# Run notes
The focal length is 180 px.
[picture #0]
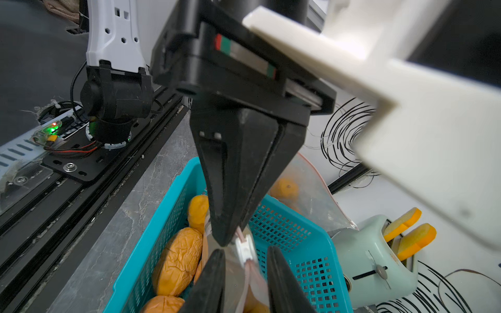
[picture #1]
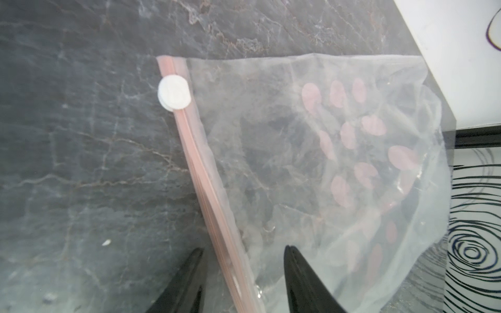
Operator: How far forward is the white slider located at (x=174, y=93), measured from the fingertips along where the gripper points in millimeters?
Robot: 34 mm along the approach axis.
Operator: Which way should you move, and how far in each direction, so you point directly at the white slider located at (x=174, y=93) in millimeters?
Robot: The offset is 39 mm left and 74 mm up.
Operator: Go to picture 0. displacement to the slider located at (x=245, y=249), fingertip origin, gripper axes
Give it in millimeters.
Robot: Shift 1 mm left, 8 mm up and 2 mm back.
